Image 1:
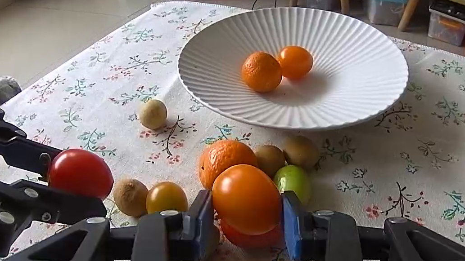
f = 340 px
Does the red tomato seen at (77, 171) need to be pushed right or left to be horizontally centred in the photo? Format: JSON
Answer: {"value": "right"}
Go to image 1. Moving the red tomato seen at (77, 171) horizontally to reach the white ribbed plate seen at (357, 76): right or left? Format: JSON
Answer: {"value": "right"}
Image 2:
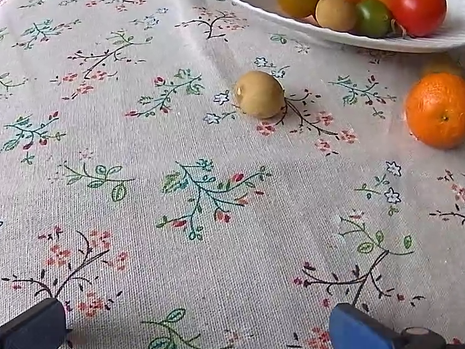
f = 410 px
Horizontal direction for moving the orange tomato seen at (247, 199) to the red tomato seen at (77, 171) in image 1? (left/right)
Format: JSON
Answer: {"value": "left"}
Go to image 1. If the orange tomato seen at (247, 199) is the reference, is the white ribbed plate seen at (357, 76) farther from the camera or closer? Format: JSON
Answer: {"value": "farther"}
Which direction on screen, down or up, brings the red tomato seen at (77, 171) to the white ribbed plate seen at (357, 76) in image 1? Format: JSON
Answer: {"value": "up"}
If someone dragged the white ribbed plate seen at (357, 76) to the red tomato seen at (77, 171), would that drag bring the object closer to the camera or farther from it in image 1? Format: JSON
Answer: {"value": "closer"}
